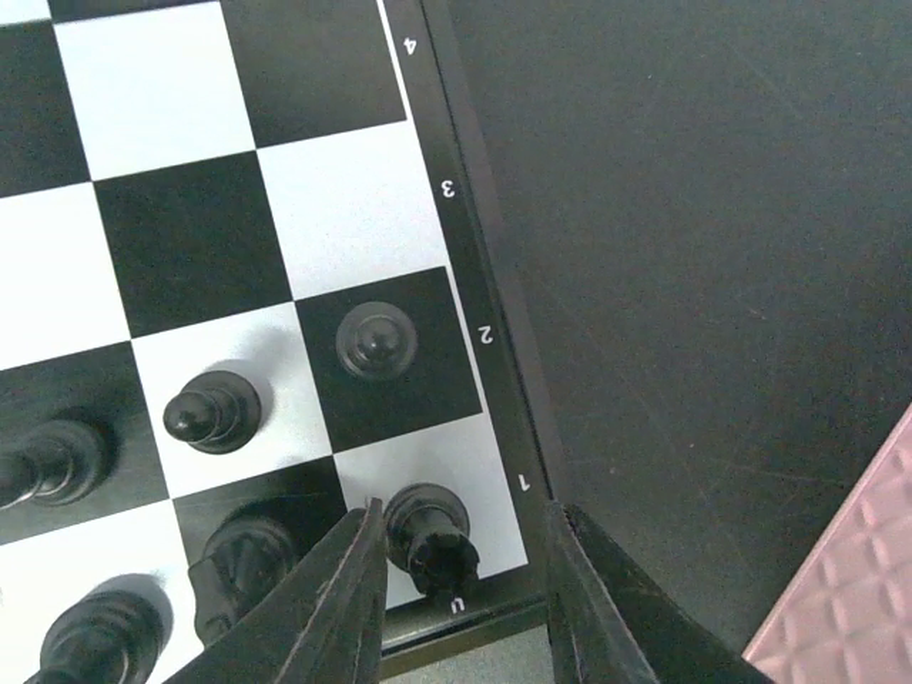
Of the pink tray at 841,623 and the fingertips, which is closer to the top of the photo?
The fingertips.
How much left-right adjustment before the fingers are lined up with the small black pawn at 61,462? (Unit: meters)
0.070 m left.
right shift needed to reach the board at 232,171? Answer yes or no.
No.
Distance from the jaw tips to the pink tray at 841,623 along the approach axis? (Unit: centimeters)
Approximately 1.4 cm.
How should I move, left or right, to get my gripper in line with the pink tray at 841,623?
Right.
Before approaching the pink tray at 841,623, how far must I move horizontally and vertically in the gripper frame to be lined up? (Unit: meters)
0.085 m right / 0.039 m down.
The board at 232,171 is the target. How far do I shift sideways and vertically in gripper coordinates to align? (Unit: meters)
0.047 m left / 0.054 m up.
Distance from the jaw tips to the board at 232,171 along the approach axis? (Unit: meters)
Approximately 0.042 m.
